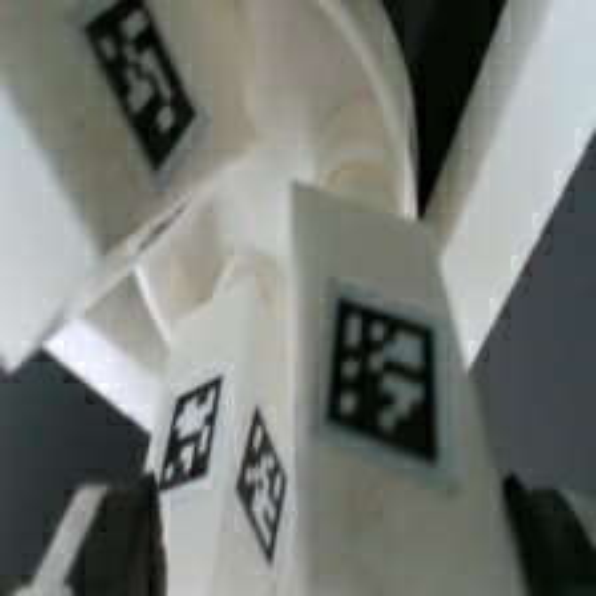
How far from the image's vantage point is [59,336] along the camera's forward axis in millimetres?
174

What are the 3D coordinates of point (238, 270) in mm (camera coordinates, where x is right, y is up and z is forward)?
(-24, 5, 158)

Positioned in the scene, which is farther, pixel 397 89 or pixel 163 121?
pixel 397 89

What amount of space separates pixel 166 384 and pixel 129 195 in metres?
0.074

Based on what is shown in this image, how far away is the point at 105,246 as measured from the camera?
7.2cm

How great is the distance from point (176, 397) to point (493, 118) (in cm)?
10.7

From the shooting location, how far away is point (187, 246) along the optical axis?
0.170m

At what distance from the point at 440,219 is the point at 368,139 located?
0.027 meters

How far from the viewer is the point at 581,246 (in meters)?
0.147

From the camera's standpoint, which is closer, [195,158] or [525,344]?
[195,158]

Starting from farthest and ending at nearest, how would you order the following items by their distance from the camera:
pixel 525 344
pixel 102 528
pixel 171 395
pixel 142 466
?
pixel 142 466, pixel 525 344, pixel 171 395, pixel 102 528

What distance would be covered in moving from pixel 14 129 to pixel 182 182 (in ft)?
0.108

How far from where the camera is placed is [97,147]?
0.076 meters

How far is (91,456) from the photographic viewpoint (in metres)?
0.249

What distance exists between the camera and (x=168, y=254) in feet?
0.547

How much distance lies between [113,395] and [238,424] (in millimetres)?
84

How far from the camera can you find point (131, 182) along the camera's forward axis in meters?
0.081

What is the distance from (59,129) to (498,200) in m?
0.105

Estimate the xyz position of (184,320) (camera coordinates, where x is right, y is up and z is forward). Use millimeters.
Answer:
(-44, -6, 156)

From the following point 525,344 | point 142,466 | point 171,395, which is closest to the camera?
point 171,395

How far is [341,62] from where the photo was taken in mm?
133

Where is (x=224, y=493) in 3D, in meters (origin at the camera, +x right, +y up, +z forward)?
(-0.021, -0.030, 0.111)

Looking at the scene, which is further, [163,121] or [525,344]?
[525,344]
